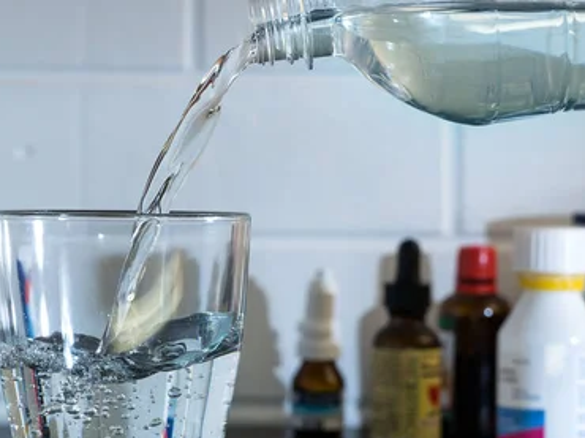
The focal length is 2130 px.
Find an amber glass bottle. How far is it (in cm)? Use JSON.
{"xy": [407, 366], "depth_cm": 105.4}
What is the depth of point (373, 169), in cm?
114.4
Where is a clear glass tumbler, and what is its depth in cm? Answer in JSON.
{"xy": [119, 397], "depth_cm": 75.6}
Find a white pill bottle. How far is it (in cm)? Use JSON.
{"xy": [551, 362], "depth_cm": 98.2}
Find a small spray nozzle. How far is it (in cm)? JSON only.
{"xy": [320, 320], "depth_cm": 109.9}
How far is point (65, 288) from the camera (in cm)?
75.7
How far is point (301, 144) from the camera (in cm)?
114.2
